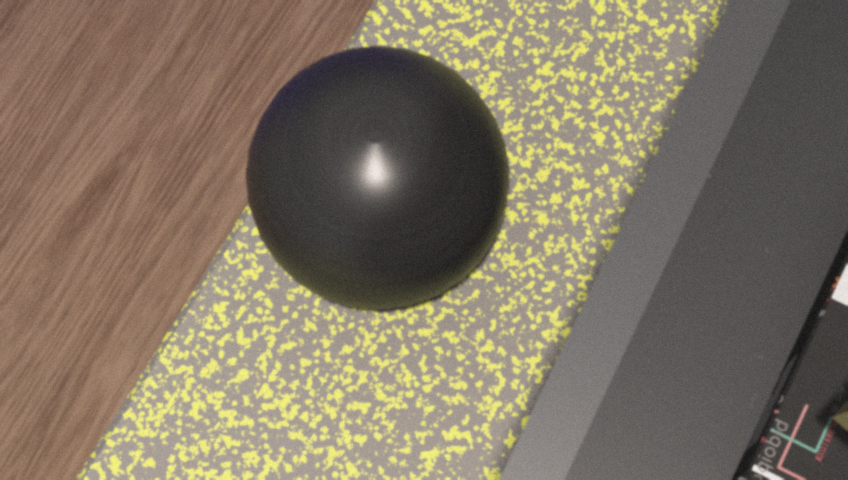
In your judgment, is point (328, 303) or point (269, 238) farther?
point (328, 303)

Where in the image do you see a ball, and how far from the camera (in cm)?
(377, 177), 40.1 cm

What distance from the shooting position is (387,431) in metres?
0.447

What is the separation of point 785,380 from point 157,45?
1.055 metres

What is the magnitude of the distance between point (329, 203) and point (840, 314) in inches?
4.66

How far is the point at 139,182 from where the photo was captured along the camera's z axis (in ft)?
4.594

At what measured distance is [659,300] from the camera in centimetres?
45.3

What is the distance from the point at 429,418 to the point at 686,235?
7.7cm

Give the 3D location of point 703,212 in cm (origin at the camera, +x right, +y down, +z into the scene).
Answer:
(6.8, -0.7, 45.8)

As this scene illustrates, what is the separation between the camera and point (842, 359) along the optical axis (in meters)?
0.421

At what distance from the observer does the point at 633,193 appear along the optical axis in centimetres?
46.3

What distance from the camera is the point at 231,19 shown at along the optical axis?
143.4cm

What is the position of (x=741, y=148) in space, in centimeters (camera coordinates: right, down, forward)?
(7.8, -2.2, 46.3)

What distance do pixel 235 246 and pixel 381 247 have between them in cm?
6.4

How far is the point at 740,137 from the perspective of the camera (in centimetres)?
46.3

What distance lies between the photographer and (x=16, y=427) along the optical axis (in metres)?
1.352

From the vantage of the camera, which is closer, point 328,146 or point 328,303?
point 328,146

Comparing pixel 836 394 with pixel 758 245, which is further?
pixel 758 245
